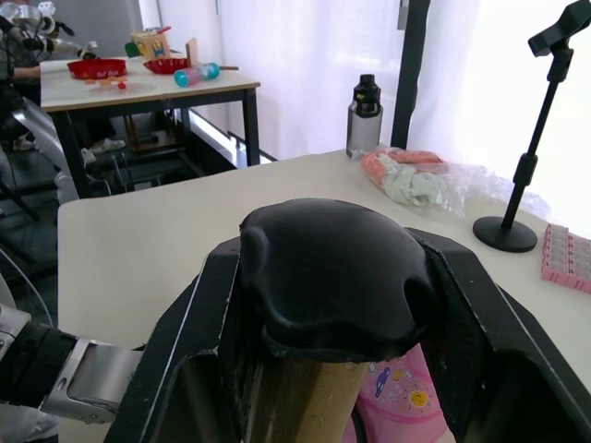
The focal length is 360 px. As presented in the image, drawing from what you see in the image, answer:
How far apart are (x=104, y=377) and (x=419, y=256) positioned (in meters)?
0.30

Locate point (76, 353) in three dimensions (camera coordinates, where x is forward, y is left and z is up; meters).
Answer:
(0.282, 0.174, -0.107)

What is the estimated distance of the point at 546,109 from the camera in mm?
518

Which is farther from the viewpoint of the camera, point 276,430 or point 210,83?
point 210,83

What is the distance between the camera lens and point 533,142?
54.4 centimetres

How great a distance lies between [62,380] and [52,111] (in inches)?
47.63

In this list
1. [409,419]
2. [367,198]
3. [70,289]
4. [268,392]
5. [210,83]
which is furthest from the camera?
[210,83]

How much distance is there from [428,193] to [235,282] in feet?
2.18

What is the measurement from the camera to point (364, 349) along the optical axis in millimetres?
61

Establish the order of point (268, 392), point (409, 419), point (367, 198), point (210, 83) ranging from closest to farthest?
point (268, 392) < point (409, 419) < point (367, 198) < point (210, 83)

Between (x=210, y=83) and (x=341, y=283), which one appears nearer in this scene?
(x=341, y=283)

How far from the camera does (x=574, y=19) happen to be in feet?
1.53

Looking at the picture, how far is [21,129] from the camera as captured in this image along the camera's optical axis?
153.9cm

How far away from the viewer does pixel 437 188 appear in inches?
26.56

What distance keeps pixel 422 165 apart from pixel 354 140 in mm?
205

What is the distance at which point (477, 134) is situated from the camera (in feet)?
2.85

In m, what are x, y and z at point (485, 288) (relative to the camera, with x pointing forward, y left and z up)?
(0.065, -0.035, -0.013)

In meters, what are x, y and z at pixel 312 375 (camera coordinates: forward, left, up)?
(0.076, -0.004, -0.033)

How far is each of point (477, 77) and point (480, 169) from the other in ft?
0.99

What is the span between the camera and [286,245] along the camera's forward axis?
67 millimetres

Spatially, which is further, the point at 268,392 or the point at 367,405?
the point at 367,405

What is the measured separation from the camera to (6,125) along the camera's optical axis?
59.30 inches

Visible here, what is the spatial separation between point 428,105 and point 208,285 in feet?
3.40
